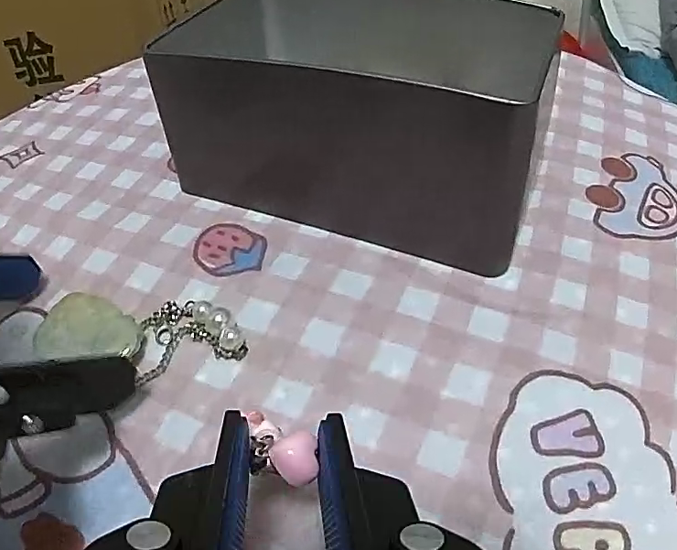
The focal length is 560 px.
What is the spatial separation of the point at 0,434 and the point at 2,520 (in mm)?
49

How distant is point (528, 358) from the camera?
168mm

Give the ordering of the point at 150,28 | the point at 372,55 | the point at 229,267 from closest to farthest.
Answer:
1. the point at 229,267
2. the point at 372,55
3. the point at 150,28

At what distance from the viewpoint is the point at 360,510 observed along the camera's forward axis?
0.289 ft

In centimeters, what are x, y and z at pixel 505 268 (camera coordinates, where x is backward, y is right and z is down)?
(-19.2, 5.8, -0.2)

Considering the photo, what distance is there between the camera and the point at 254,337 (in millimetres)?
179

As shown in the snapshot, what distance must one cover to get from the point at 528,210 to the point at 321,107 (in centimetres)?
9.5

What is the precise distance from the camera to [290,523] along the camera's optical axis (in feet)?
0.445

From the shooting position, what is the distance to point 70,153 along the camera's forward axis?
0.266m

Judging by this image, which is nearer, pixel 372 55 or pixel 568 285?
pixel 568 285

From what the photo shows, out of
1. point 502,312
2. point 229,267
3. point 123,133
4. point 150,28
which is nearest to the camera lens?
point 502,312

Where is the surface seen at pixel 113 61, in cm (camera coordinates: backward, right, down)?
(-77.8, -33.8, -33.2)

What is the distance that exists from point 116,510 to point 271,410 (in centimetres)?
5.3

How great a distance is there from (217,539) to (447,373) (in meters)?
0.102

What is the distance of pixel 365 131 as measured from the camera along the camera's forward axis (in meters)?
0.173

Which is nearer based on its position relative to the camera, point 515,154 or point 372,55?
point 515,154

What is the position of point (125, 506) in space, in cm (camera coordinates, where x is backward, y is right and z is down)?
(-13.8, -5.7, 6.4)

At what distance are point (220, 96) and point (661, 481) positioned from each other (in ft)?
0.617

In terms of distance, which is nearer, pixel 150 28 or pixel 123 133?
pixel 123 133

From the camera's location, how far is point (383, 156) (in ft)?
0.583

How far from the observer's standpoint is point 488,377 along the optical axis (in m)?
0.164

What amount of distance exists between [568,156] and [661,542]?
173 mm

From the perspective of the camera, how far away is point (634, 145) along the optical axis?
0.817 feet
